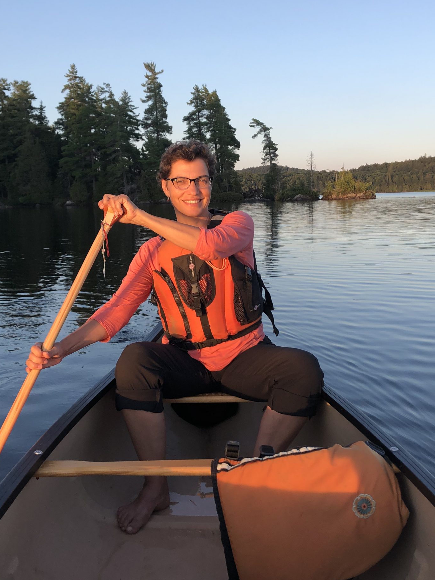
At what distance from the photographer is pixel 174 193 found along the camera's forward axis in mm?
2629

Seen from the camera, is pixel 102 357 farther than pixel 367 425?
Yes

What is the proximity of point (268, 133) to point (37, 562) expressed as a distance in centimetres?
5966

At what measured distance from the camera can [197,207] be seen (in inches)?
103

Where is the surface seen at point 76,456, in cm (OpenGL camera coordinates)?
(-65, -77, -251)

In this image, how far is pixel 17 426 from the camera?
14.2 ft

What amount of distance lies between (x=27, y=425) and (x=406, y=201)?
64350 mm

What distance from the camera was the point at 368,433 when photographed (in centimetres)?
224

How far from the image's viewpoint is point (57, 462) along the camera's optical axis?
6.98 ft

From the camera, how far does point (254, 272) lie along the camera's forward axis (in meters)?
2.75

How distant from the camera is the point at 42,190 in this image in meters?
50.2

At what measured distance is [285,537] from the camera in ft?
5.84

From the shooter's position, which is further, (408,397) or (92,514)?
(408,397)

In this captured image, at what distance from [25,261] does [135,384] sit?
13.0 m

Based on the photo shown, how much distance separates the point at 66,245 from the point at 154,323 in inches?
426

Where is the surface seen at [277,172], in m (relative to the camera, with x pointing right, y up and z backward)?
(6.73, 13.12, -58.19)

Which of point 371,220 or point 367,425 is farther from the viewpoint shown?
point 371,220

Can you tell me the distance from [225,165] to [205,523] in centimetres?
5182

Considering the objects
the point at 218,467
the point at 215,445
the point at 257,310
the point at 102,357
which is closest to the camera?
the point at 218,467

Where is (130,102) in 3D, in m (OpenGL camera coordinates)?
(-8.17, 17.60, -48.09)

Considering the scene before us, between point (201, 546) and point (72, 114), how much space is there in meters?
53.4

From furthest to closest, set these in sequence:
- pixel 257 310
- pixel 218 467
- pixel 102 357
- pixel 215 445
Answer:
pixel 102 357, pixel 215 445, pixel 257 310, pixel 218 467

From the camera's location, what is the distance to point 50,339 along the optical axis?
225 cm
